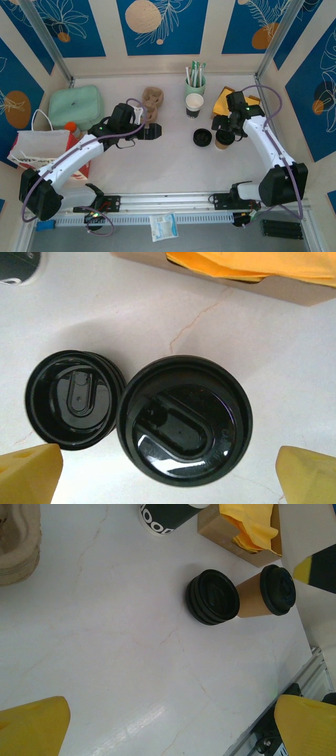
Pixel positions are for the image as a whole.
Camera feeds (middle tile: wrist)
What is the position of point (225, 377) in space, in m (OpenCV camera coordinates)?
(0.035, 0.000, 0.132)

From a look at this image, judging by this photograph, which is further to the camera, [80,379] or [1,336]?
[1,336]

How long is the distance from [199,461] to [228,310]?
0.500 ft

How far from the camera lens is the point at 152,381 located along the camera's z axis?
129mm

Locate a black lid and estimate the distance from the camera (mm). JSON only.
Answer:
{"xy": [184, 419], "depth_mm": 125}

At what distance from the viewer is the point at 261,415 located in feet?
0.751

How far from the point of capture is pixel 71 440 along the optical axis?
196mm

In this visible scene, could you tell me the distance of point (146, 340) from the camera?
22.6cm

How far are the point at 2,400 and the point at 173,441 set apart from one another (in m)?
0.230

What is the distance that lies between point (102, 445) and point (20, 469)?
186 millimetres

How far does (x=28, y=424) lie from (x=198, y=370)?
0.225 m

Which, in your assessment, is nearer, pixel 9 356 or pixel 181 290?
pixel 181 290

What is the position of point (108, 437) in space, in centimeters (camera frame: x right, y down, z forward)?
(-6.7, 6.7, 24.5)

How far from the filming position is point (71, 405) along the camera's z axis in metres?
0.210

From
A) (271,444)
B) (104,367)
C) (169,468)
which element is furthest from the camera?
(271,444)

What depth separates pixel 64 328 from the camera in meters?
0.231

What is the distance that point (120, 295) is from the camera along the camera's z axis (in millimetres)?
222

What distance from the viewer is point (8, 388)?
245 millimetres
